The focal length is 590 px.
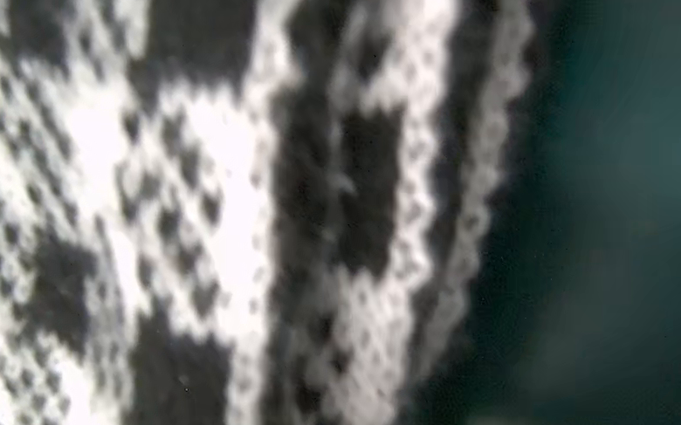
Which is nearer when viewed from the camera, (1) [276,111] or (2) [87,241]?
(1) [276,111]

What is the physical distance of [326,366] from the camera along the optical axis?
0.08m

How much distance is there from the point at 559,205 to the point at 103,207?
69 millimetres

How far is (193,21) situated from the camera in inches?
2.95

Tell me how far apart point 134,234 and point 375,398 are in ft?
0.13

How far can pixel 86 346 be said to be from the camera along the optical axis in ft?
0.30

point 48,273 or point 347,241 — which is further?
point 48,273

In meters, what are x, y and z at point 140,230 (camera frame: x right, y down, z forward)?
(-0.029, 0.003, 0.082)

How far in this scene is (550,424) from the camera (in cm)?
9.0

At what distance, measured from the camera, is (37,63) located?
0.302ft

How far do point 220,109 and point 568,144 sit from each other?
0.05 m

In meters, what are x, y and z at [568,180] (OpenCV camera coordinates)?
(0.034, -0.004, 0.093)

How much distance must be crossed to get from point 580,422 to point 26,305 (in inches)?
3.71

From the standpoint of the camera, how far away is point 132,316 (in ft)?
0.28

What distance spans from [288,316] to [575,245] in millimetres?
46

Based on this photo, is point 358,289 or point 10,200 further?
point 10,200

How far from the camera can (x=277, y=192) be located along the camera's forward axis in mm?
70

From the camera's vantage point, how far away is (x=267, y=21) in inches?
2.72

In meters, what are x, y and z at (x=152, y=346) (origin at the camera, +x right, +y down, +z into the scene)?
(-0.028, 0.018, 0.082)

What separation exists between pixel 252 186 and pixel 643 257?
0.187 ft

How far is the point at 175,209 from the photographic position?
78 mm
